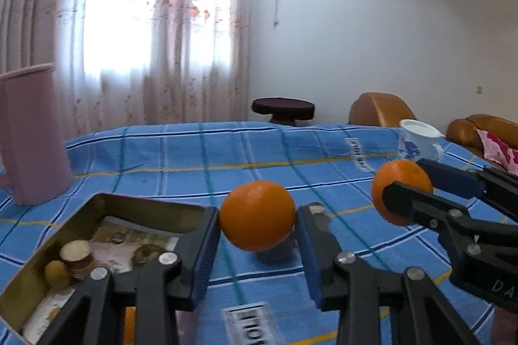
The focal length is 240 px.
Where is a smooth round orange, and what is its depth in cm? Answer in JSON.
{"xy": [258, 214], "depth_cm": 10.5}
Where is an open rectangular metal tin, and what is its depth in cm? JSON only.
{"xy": [70, 237], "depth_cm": 18.0}
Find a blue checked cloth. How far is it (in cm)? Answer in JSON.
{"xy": [187, 159], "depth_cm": 41.2}
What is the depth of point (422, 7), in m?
1.80
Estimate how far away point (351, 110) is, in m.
2.04
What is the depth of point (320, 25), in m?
2.24
